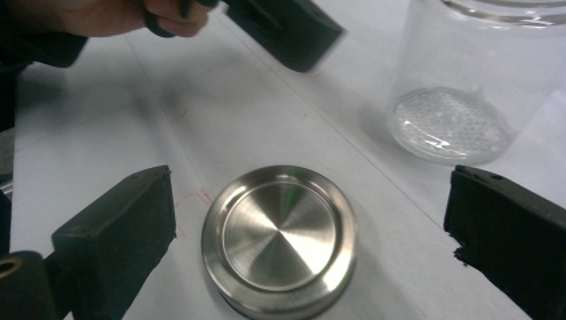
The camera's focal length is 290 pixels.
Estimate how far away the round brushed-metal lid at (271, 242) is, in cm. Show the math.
Real span ≈ 6.9 cm
Edges: (202, 242), (354, 242)
Apparent span = 354 - 202 = 152 px
Depth = focal length * real span / apparent span = 290 * 6.9 / 152 = 13.2 cm
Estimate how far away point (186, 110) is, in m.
0.220
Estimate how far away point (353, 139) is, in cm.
18.6
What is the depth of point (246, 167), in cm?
18.1
